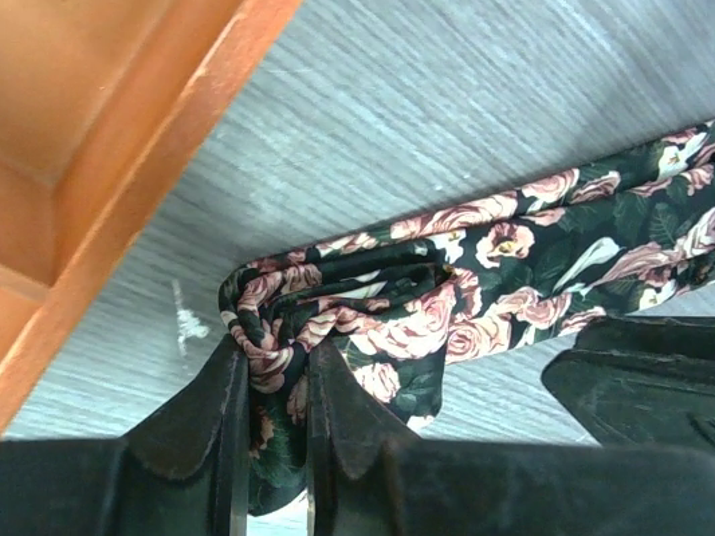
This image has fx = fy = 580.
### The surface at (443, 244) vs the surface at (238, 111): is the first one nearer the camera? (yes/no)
no

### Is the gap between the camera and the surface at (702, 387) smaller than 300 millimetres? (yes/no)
yes

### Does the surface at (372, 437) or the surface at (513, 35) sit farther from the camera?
The surface at (513, 35), by depth.

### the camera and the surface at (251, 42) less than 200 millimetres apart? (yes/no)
yes

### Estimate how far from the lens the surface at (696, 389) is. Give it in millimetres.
Close to 142 millimetres.

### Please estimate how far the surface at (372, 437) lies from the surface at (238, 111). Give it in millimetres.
About 83 millimetres, straight-line.

